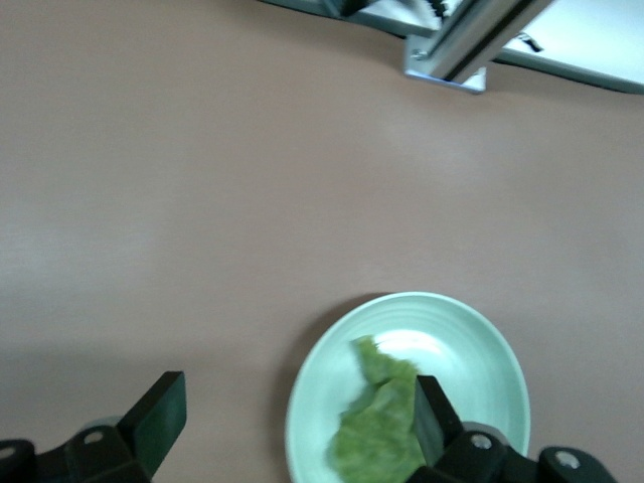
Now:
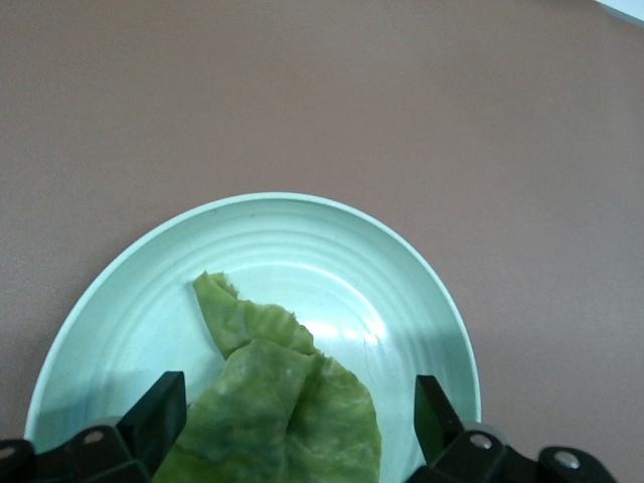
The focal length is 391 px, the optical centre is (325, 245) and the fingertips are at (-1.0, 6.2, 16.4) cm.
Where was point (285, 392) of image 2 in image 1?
[410, 410]
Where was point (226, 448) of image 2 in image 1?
[378, 439]
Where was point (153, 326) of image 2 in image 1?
[338, 369]
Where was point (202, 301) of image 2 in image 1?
[364, 354]
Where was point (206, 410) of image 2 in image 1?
[367, 417]
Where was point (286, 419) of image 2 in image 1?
[410, 425]
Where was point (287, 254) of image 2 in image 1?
[408, 322]
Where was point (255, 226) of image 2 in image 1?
[391, 308]
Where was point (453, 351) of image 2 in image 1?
[511, 384]
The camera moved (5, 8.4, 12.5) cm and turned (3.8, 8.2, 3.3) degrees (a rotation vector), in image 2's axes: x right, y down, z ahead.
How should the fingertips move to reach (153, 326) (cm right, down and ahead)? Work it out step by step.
In image 1: (338, 369)
Lens distortion: small
Corrected for the turn = (338, 369) rotated by (-3.8, -8.2, -3.3) degrees = (290, 399)
Disparity in x = 290 − 153 = 137 px
Pixels from centre = 290 − 325 = -35 px
Depth = (focal length × move right − pixels from centre × move ahead) ÷ disparity = (391 × 5 − (-35) × 12.5) ÷ 137 = (1955 − (-437.5)) ÷ 137 = 2392.5 ÷ 137 = 17.5 cm
Right of the camera = (x − centre x) × depth ÷ focal length = (153 − 325) × 17.5 ÷ 391 = -7.7 cm
Down from the camera = (y − centre y) × depth ÷ focal length = (326 − 245) × 17.5 ÷ 391 = 3.6 cm
From the fingertips = (right, down, depth) − fingertips = (-7.7, 3.6, 17.5) − (-1.0, 6.2, 16.4) = (-6.7, -2.6, 1.1) cm
Is that point where the fingertips would close? no
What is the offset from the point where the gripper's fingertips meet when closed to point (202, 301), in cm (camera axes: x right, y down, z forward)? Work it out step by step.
In image 1: (364, 354)
Lens distortion: small
Corrected for the turn = (364, 354) rotated by (-3.8, -8.2, -3.3) degrees = (315, 381)
Disparity in x = 315 − 202 = 113 px
Pixels from centre = 315 − 325 = -10 px
Depth = (focal length × move right − pixels from centre × move ahead) ÷ disparity = (391 × 5 − (-10) × 12.5) ÷ 113 = (1955 − (-125)) ÷ 113 = 2080 ÷ 113 = 18.4 cm
Right of the camera = (x − centre x) × depth ÷ focal length = (202 − 325) × 18.4 ÷ 391 = -5.8 cm
Down from the camera = (y − centre y) × depth ÷ focal length = (301 − 245) × 18.4 ÷ 391 = 2.6 cm
From the fingertips = (right, down, depth) − fingertips = (-5.8, 2.6, 18.4) − (-1.0, 6.2, 16.4) = (-4.8, -3.6, 2.0) cm
Is that point where the fingertips would close? no
